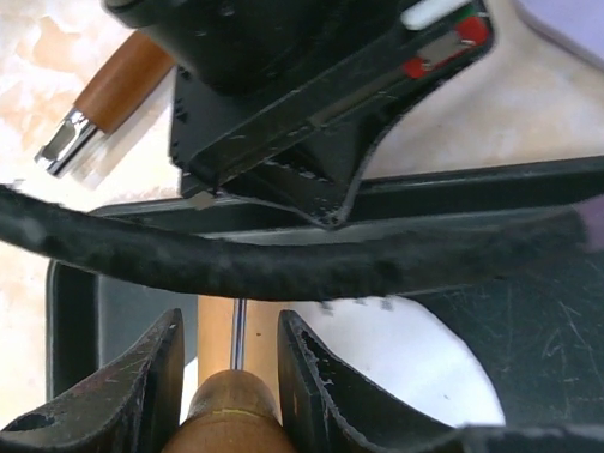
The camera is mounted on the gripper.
far object the surface at (125,396) vs the surface at (548,290) = the surface at (548,290)
depth order the surface at (12,2) vs the surface at (439,207) - farther = the surface at (12,2)
the surface at (124,119) distance from lens = 10.7 in
the surface at (34,334) distance from viewpoint = 10.8 in
range to the surface at (80,132) = 10.3 in
